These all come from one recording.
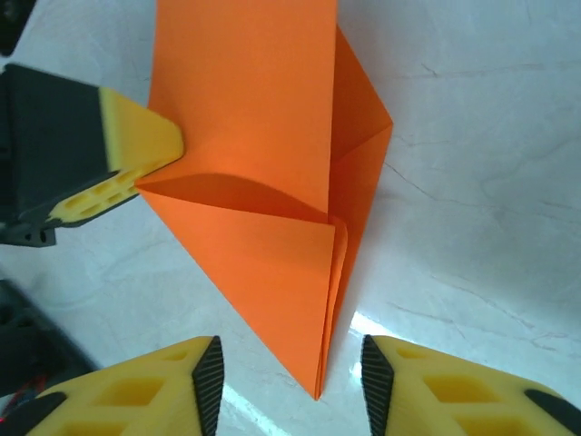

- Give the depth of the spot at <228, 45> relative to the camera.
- approximately 0.152 m
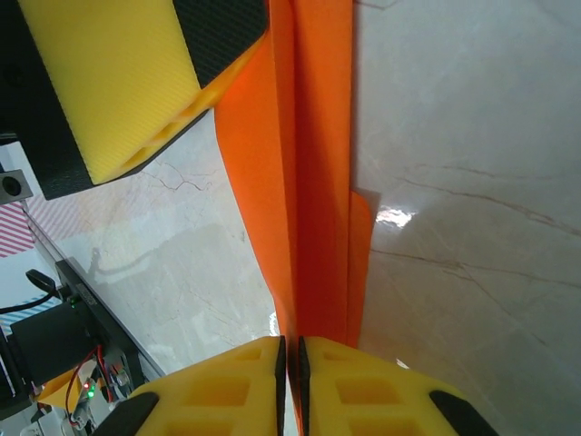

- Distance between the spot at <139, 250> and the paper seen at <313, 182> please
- approximately 0.153 m
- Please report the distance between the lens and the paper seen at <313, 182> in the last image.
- approximately 0.084 m
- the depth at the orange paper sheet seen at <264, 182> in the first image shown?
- approximately 0.154 m
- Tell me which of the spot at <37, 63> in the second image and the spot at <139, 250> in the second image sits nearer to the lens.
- the spot at <37, 63> in the second image
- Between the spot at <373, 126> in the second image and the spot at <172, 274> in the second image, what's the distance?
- approximately 0.138 m
